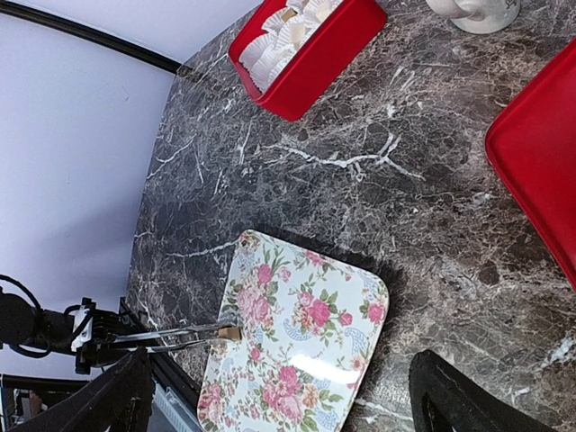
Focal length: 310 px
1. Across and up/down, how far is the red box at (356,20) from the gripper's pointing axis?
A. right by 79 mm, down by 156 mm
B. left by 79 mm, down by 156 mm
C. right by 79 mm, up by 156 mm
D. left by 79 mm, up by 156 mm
C
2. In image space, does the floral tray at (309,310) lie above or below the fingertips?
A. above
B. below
A
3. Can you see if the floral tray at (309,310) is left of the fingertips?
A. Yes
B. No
B
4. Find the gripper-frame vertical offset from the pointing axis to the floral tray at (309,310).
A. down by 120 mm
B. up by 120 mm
A
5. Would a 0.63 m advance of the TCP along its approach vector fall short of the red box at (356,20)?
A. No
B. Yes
A
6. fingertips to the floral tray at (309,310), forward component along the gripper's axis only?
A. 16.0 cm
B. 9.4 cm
A
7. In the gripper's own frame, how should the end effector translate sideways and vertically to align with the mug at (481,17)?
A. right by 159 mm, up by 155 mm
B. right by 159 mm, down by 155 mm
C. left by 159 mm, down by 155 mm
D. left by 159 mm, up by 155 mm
A
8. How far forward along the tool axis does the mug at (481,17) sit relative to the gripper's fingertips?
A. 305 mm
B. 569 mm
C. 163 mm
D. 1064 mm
C
